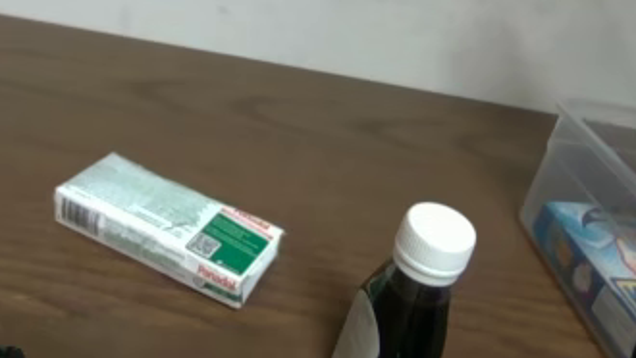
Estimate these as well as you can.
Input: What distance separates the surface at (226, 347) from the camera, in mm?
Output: 319 millimeters
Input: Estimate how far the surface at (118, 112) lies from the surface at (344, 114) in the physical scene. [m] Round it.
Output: 0.20 meters
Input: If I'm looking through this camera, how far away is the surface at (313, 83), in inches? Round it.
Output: 24 inches
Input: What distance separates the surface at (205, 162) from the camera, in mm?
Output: 450 millimeters
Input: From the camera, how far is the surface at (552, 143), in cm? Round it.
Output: 45 centimeters
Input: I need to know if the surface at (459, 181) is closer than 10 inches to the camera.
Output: Nope
